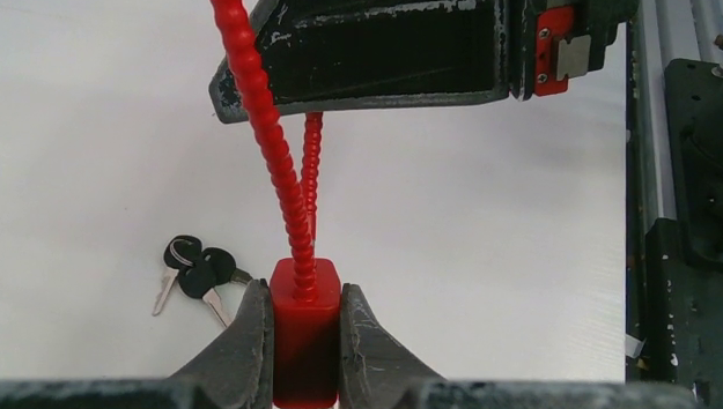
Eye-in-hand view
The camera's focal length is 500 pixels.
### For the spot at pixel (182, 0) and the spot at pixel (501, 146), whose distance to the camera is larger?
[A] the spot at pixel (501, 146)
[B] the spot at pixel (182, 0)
[B] the spot at pixel (182, 0)

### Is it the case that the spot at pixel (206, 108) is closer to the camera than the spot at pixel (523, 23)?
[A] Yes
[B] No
[B] No

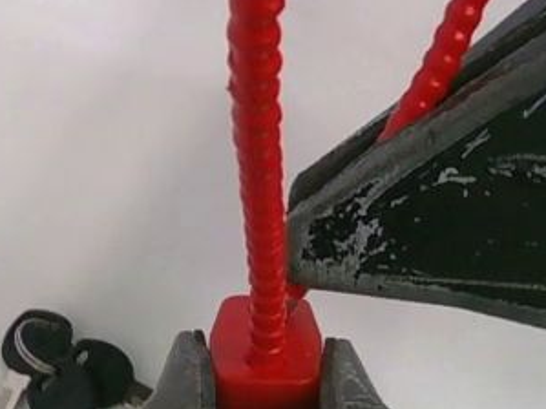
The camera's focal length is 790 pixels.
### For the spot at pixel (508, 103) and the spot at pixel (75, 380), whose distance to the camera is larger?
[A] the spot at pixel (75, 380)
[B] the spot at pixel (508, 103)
[A] the spot at pixel (75, 380)

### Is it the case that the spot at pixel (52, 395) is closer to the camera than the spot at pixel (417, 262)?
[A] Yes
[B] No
[B] No

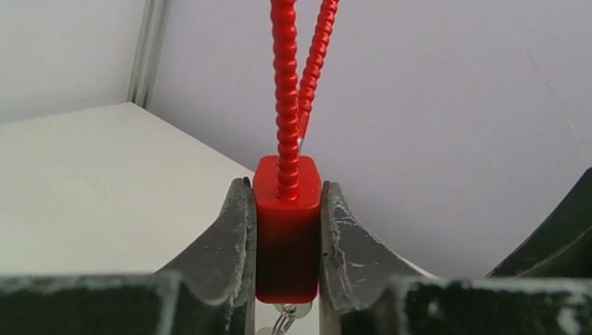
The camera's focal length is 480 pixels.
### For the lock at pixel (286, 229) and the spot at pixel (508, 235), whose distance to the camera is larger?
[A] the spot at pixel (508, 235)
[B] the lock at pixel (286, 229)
[A] the spot at pixel (508, 235)

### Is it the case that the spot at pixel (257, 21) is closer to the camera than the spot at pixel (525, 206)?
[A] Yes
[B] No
[B] No

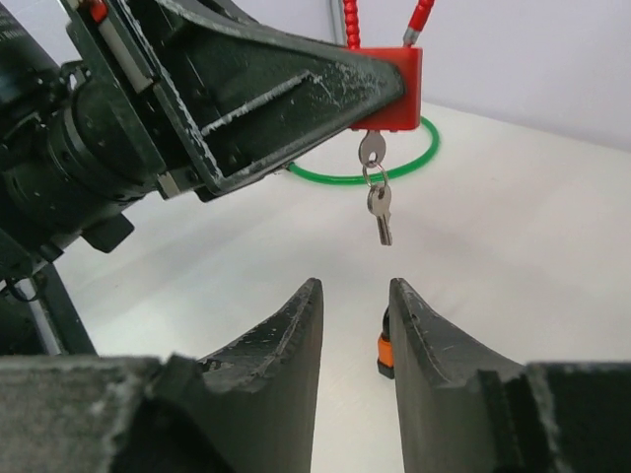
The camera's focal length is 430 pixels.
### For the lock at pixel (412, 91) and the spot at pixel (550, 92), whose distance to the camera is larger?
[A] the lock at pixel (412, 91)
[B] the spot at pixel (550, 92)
[B] the spot at pixel (550, 92)

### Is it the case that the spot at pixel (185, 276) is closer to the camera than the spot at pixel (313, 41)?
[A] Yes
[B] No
[B] No

